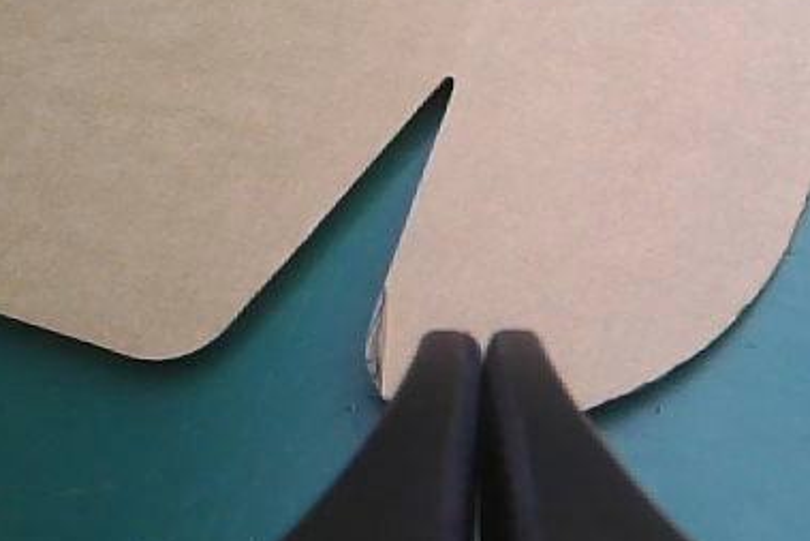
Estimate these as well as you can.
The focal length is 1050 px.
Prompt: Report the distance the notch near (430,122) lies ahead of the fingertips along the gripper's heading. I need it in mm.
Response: 167 mm along the approach axis.

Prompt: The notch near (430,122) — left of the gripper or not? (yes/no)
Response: yes

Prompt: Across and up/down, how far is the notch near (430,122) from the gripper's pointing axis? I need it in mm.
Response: Move 12 mm left and 27 mm down.

